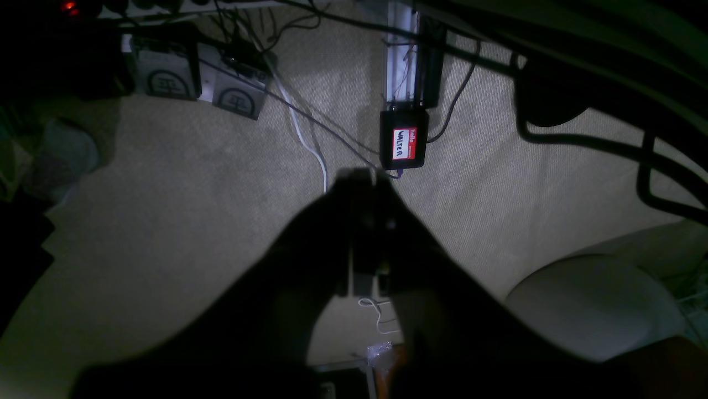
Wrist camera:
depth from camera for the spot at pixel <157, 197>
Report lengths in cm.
39.9

